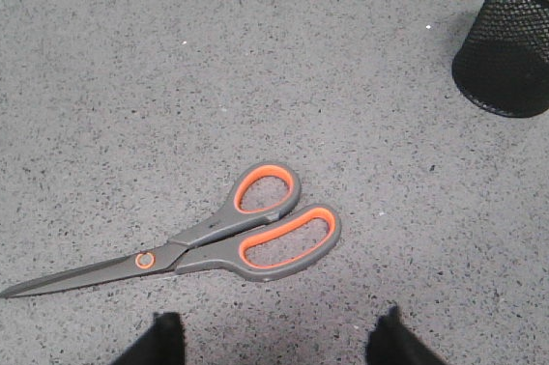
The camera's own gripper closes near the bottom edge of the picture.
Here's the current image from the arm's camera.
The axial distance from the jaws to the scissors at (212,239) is 6.6 inches.
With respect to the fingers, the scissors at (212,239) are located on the left.
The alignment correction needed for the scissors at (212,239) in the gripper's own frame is 1.5 inches to the left and 1.8 inches down.
